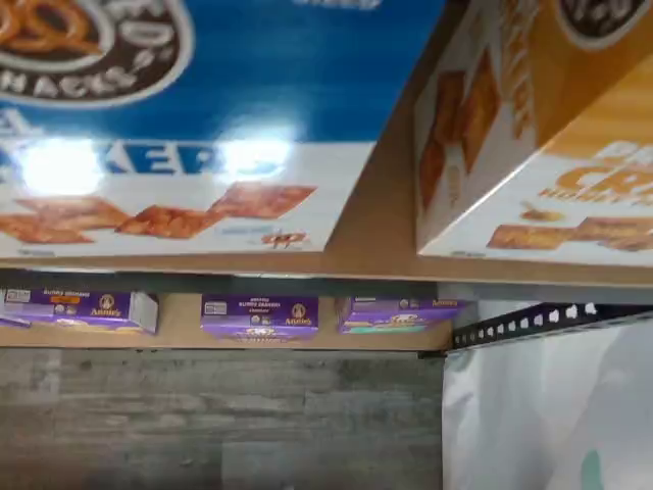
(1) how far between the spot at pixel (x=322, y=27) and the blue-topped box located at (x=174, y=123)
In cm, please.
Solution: Roughly 5.0 centimeters in a straight line.
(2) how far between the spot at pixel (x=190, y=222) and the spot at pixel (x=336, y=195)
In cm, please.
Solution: Roughly 5.6 centimeters in a straight line.
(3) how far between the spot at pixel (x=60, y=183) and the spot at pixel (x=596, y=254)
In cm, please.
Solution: Roughly 21.5 centimeters in a straight line.
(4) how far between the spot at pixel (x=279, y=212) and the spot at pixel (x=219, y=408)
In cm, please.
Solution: Roughly 79.9 centimeters in a straight line.
